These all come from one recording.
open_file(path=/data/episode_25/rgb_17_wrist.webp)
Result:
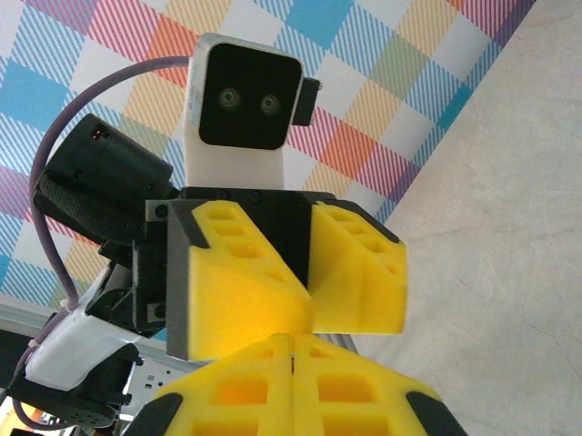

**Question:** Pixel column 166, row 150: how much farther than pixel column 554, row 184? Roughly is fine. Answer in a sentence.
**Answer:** Compared with pixel column 554, row 184, pixel column 166, row 150 is farther from the lens by 220mm.

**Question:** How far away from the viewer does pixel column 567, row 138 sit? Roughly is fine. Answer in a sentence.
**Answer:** The distance from the camera to pixel column 567, row 138 is 430mm.

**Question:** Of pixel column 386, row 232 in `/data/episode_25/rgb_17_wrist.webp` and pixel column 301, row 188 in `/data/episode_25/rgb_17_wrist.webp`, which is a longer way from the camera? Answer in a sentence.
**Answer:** For pixel column 386, row 232 in `/data/episode_25/rgb_17_wrist.webp` versus pixel column 301, row 188 in `/data/episode_25/rgb_17_wrist.webp`, the deeper object is pixel column 301, row 188 in `/data/episode_25/rgb_17_wrist.webp`.

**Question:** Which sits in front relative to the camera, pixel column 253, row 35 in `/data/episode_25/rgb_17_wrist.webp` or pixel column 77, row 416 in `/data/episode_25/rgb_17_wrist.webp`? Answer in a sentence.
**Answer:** Pixel column 253, row 35 in `/data/episode_25/rgb_17_wrist.webp` and pixel column 77, row 416 in `/data/episode_25/rgb_17_wrist.webp` differ in depth, and the closer of them is pixel column 77, row 416 in `/data/episode_25/rgb_17_wrist.webp`.

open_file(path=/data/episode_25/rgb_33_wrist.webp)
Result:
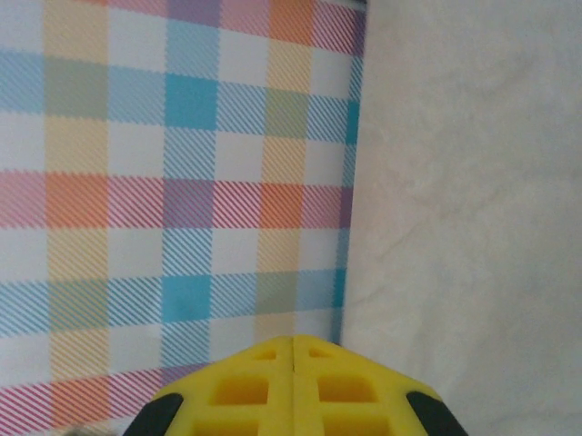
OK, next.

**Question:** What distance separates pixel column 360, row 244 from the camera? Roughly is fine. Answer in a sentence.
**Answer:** In camera coordinates, pixel column 360, row 244 has a depth of 644mm.

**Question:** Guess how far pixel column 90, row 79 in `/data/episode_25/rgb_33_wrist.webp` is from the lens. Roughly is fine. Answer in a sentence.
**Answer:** The estimated depth of pixel column 90, row 79 in `/data/episode_25/rgb_33_wrist.webp` from the camera is 555mm.

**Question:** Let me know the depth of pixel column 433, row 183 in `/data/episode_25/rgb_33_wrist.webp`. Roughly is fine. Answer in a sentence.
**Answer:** Pixel column 433, row 183 in `/data/episode_25/rgb_33_wrist.webp` lies at roughly 479mm from the camera.

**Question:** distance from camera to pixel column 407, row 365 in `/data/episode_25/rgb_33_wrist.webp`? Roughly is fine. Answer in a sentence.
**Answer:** Along the camera's viewing axis, pixel column 407, row 365 in `/data/episode_25/rgb_33_wrist.webp` is 523mm out.

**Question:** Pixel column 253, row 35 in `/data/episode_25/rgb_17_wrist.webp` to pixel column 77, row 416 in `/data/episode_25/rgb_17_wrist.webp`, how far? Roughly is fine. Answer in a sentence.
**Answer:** A straight line from pixel column 253, row 35 in `/data/episode_25/rgb_17_wrist.webp` to pixel column 77, row 416 in `/data/episode_25/rgb_17_wrist.webp` would be 588mm long.

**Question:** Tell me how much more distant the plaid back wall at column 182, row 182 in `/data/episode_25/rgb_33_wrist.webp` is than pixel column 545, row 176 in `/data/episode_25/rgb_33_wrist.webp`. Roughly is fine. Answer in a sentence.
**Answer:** The plaid back wall at column 182, row 182 in `/data/episode_25/rgb_33_wrist.webp` sits deeper in the scene than pixel column 545, row 176 in `/data/episode_25/rgb_33_wrist.webp`, by 282mm.

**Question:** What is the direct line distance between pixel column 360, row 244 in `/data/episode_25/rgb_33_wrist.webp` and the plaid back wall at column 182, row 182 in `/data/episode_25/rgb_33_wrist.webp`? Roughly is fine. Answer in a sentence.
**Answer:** The estimated distance from the plaid back wall at column 182, row 182 in `/data/episode_25/rgb_33_wrist.webp` to pixel column 360, row 244 in `/data/episode_25/rgb_33_wrist.webp` is 335mm.

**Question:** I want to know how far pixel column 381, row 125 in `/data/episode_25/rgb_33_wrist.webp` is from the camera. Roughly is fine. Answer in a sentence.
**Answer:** The distance between the lens and pixel column 381, row 125 in `/data/episode_25/rgb_33_wrist.webp` is 589mm.

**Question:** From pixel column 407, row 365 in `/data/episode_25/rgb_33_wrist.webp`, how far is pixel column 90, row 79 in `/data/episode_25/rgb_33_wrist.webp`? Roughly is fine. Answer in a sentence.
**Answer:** Measured point to point, pixel column 407, row 365 in `/data/episode_25/rgb_33_wrist.webp` and pixel column 90, row 79 in `/data/episode_25/rgb_33_wrist.webp` are 653mm apart.

